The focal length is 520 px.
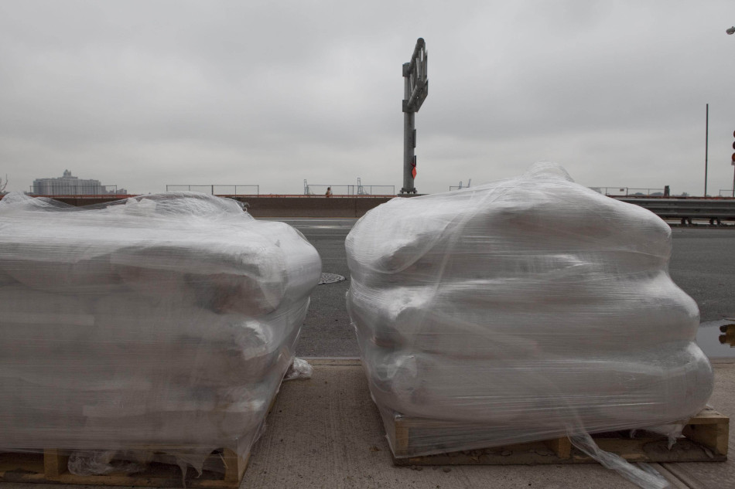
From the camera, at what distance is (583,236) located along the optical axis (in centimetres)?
222

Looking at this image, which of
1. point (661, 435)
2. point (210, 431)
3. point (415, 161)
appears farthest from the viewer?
point (415, 161)

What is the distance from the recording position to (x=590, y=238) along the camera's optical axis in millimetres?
2232

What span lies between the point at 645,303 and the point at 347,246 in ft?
5.63

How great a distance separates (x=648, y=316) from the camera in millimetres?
2154

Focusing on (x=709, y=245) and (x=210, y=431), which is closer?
(x=210, y=431)

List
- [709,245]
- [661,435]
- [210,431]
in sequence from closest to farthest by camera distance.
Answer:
[210,431]
[661,435]
[709,245]

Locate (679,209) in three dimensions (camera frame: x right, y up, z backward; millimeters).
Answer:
(11155, 1244, -18531)

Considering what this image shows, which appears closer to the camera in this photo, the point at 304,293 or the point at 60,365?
the point at 60,365

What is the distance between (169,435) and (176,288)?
55 cm

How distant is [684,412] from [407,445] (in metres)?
1.18

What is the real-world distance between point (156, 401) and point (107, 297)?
0.44 m

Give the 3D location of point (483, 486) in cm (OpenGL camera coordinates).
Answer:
(45, -94, -202)

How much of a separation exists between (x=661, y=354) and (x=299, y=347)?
2.49 metres

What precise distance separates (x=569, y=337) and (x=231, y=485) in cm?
147

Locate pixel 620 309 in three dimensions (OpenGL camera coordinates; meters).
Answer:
(1.05, -0.27, -2.15)

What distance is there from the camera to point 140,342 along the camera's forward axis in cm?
194

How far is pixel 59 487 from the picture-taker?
2002mm

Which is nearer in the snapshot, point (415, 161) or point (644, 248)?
point (644, 248)

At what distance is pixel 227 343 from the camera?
6.31ft

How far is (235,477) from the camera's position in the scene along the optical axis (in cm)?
198

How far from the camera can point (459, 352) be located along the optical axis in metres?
2.10

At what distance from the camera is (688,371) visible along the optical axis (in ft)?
7.14
